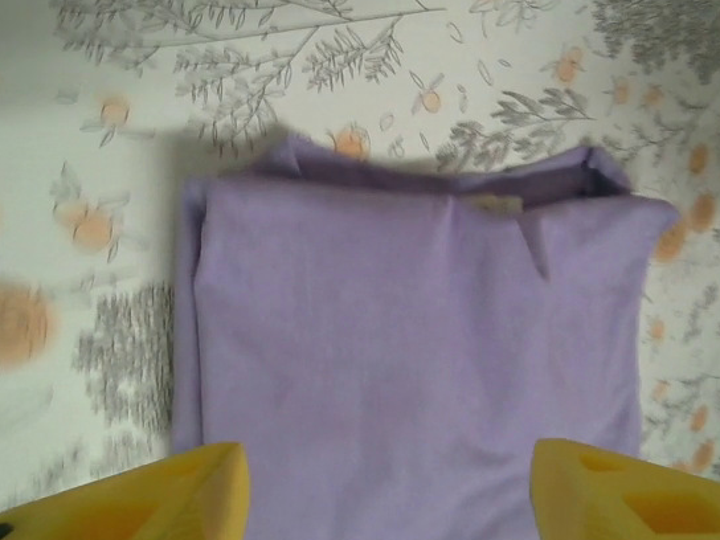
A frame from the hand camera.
how far is it the spot at x=15, y=516 to the spot at x=522, y=446
(in inches) Roughly is fine.
9 inches.
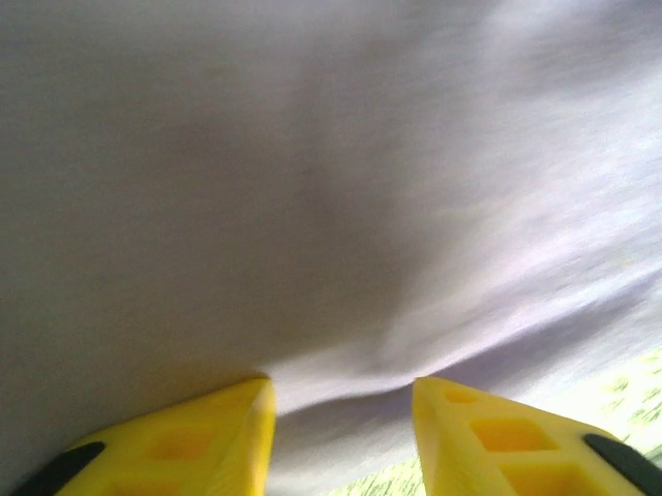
how far is it the spot at x=593, y=67 to the spot at x=302, y=274
(in inches) Roughly is fine.
3 inches.
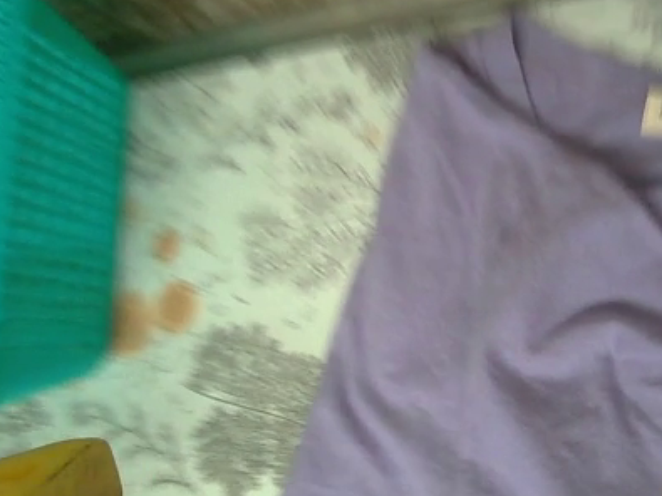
how far is it the spot at x=4, y=252 to the spot at x=191, y=171
(in inches) Roughly is fine.
4 inches.
